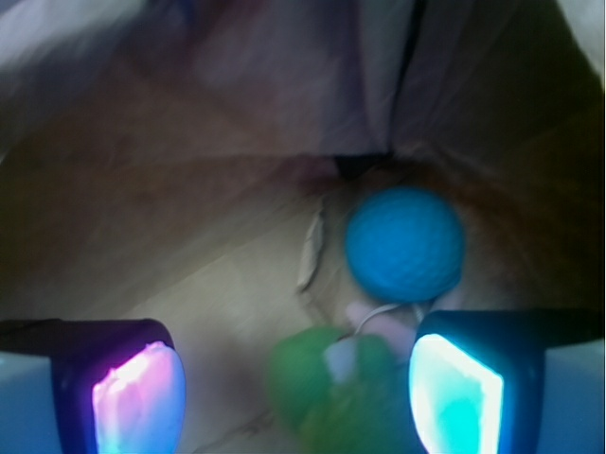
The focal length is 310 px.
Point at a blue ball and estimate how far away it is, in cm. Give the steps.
Pixel: (404, 238)
Endpoints: (346, 244), (464, 244)
Apparent span = 464 - 346 = 118 px
Physical span ≈ 3.9 cm
Depth = focal length × physical span / apparent span = 310 × 3.9 / 118 = 10.2 cm
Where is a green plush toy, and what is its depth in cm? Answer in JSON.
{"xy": [335, 383], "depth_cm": 8.2}
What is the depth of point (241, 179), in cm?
13.5
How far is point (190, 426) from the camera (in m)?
0.112
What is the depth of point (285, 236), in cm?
13.5
